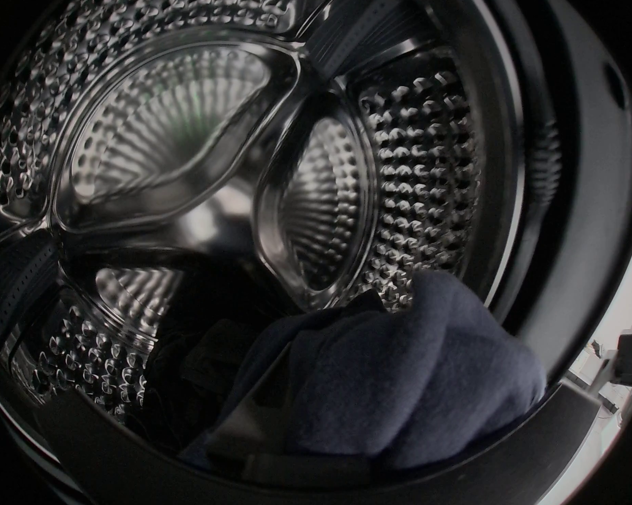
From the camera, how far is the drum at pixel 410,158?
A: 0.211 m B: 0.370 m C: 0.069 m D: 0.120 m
A
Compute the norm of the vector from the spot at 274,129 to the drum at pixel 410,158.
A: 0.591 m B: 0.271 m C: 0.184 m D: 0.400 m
C
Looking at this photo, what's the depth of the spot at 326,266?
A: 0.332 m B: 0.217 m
A
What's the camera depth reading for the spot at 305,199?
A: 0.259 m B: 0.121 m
A
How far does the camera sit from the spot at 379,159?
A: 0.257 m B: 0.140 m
A
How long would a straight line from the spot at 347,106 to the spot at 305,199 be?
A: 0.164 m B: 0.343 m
A
